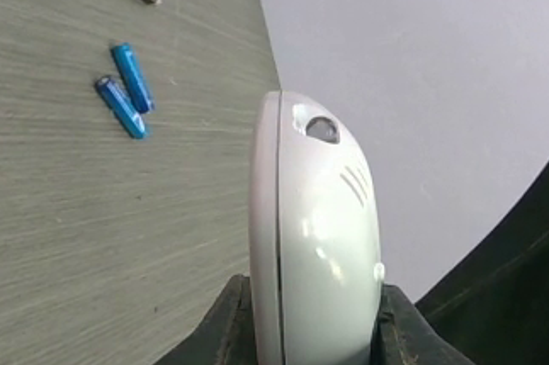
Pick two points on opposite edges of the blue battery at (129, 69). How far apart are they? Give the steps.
True size ≈ 4.1 cm
Edges: (119, 44), (146, 110)
Apparent size = √((146 − 119)² + (110 − 44)²) = 71 px
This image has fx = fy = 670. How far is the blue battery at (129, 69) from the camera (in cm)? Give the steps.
Distance from the camera = focal length × true size ÷ apparent size = 670 × 4.1 ÷ 71 = 38.7 cm
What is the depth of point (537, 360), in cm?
18.5
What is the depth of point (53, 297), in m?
0.295
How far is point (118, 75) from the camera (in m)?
0.393
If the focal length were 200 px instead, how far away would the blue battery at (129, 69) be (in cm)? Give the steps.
Distance from the camera = focal length × true size ÷ apparent size = 200 × 4.1 ÷ 71 = 11.5 cm
